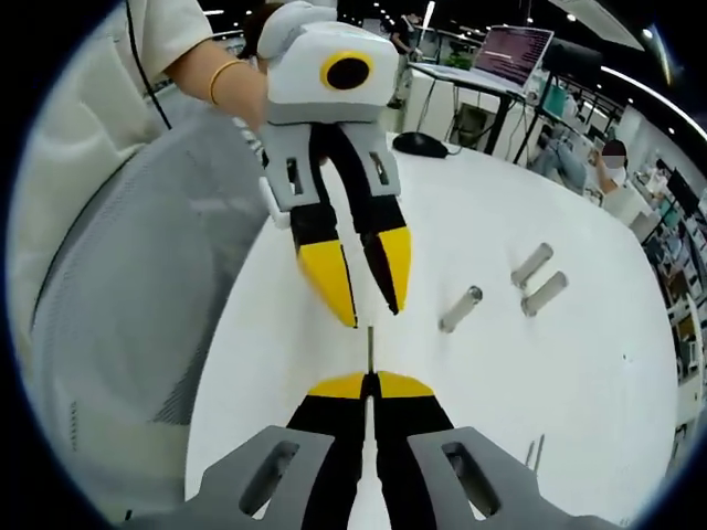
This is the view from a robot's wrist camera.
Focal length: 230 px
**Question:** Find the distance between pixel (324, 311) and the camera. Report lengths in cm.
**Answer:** about 21.0 centimetres

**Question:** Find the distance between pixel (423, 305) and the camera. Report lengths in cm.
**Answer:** about 22.1 centimetres

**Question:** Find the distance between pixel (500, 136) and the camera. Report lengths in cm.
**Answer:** about 149.2 centimetres

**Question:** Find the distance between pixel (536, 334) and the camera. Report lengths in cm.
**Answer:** about 20.7 centimetres

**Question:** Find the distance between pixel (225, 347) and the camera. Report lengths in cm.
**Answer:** about 17.9 centimetres

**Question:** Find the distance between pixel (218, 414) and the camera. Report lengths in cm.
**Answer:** about 14.2 centimetres

